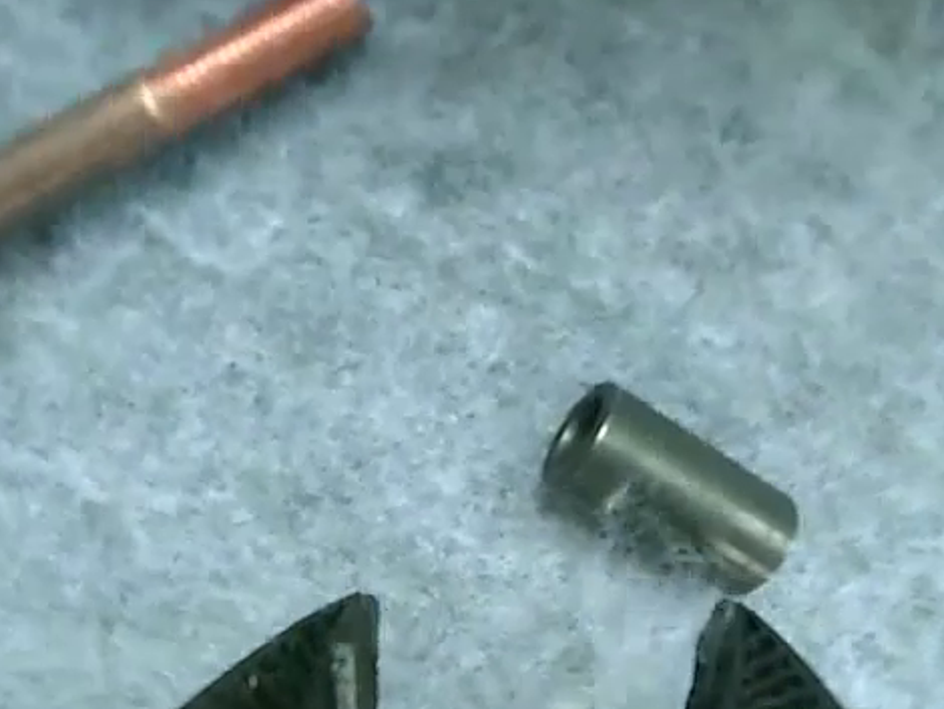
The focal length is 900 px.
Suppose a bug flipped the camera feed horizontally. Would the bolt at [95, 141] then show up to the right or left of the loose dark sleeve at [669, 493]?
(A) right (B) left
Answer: A
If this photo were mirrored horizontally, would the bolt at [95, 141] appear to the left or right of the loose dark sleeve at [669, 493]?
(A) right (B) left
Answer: A
